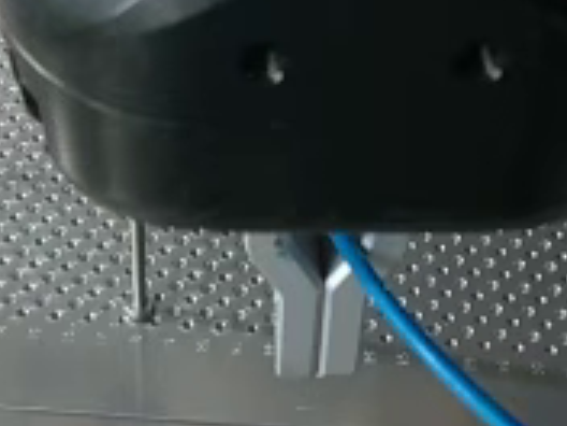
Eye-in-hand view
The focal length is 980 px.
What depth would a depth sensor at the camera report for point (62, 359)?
55.9 cm
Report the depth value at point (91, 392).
54.5 cm
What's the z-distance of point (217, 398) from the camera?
54.9 cm
